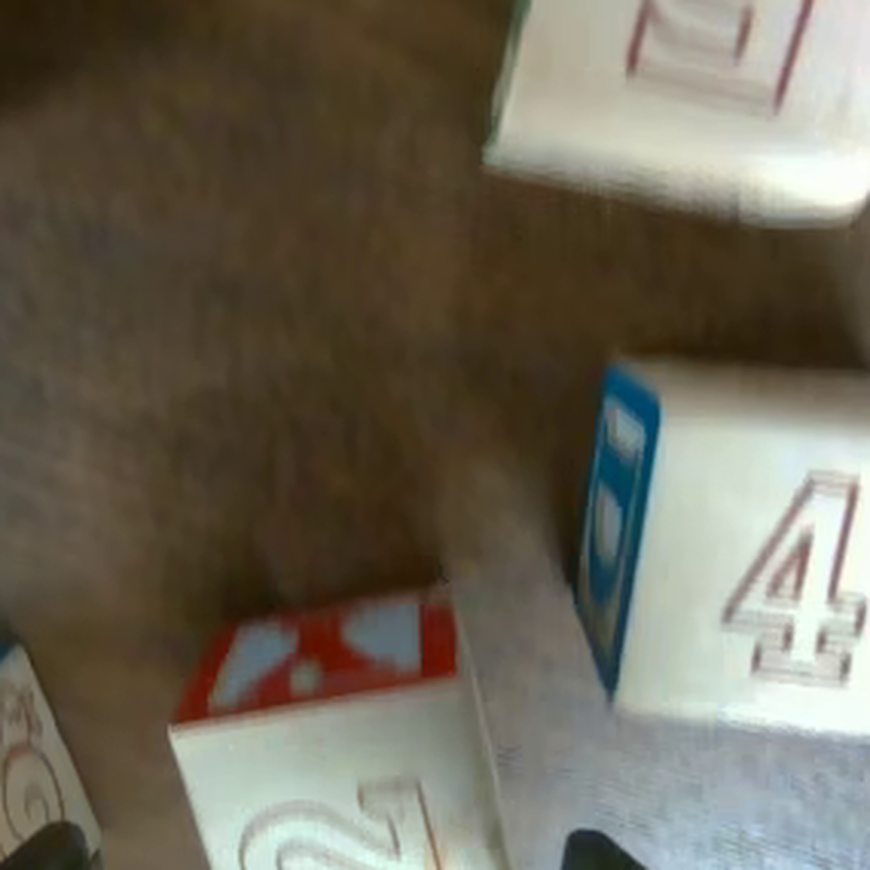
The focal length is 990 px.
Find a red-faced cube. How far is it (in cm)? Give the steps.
Pixel: (331, 743)
Endpoints: (198, 816), (489, 764)
Span in pixels = √((489 - 198)² + (816 - 764)²) = 296 px
Physical span ≈ 3.0 cm
Distance = focal length · physical span / span in pixels = 990 · 3.0 / 296 = 10.0 cm
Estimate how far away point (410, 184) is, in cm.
11.3
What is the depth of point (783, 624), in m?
0.091
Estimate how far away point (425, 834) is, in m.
0.100
